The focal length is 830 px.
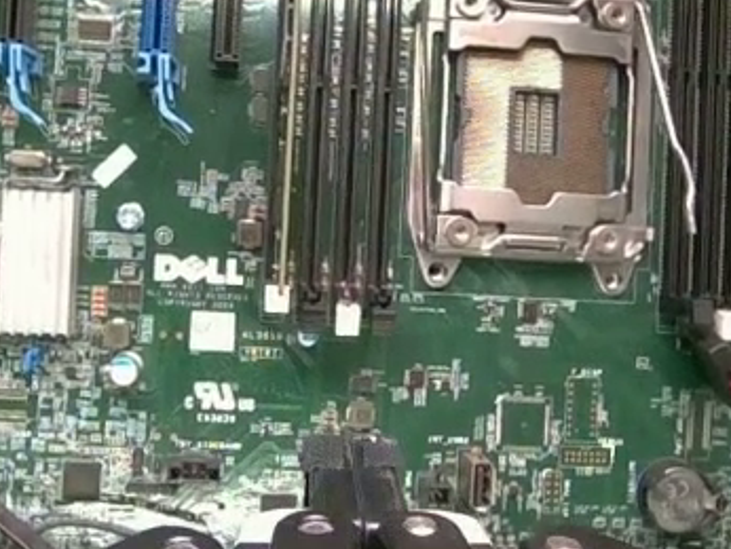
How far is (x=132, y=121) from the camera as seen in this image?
240 millimetres

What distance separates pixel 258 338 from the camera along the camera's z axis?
25.0cm

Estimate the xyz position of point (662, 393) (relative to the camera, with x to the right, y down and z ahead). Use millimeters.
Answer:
(93, 37, 271)

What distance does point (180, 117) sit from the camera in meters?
0.24

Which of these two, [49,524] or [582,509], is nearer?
[49,524]

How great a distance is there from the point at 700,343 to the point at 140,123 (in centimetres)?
17.8

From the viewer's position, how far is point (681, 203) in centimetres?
26.3

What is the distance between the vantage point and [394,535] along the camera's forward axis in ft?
0.37

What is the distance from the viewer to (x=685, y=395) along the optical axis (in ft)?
0.89

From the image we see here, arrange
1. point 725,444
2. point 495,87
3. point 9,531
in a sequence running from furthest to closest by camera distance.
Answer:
1. point 725,444
2. point 495,87
3. point 9,531

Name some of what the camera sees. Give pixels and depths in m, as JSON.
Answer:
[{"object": "empty silver CPU socket", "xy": [533, 129], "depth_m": 0.258}, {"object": "green motherboard", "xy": [208, 328], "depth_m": 0.247}]

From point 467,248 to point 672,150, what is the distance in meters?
0.07

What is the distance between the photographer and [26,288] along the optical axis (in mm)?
229

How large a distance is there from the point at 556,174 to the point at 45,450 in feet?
0.57

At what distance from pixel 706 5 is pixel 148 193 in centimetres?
18.4

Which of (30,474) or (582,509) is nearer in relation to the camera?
(30,474)

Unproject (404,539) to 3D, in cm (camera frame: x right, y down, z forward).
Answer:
(0.5, 3.4, 11.1)

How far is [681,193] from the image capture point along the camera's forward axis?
0.26 meters
